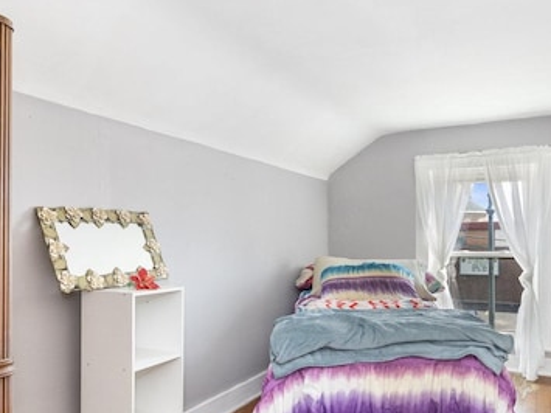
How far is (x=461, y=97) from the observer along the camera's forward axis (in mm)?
3494

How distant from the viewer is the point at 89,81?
237 cm

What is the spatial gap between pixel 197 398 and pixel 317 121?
2276mm

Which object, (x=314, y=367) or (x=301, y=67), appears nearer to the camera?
(x=314, y=367)

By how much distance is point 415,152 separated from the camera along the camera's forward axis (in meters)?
4.58

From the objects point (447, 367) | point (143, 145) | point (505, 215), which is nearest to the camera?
point (447, 367)

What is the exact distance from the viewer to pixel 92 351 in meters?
2.23

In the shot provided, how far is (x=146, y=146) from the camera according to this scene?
9.22 ft

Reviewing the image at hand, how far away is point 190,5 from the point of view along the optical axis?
2.23m

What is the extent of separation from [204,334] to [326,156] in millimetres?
2171

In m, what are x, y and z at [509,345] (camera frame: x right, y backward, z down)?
(1.22, -2.26, 0.72)

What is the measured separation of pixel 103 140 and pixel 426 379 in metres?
2.03

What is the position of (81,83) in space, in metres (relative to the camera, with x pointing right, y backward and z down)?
(-0.88, -2.35, -0.56)

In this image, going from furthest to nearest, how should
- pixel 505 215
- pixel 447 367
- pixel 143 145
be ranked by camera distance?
pixel 505 215, pixel 143 145, pixel 447 367

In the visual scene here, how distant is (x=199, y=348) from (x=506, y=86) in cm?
280

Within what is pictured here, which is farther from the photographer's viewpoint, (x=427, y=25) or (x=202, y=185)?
(x=202, y=185)

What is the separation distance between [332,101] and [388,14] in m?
1.33

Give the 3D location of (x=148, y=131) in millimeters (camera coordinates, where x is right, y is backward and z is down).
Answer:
(-710, -2832, -421)

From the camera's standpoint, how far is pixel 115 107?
2586 millimetres

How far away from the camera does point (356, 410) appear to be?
2.23 m

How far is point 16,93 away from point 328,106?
2158mm

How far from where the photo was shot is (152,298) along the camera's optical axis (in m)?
2.46

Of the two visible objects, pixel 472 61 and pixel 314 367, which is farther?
pixel 472 61
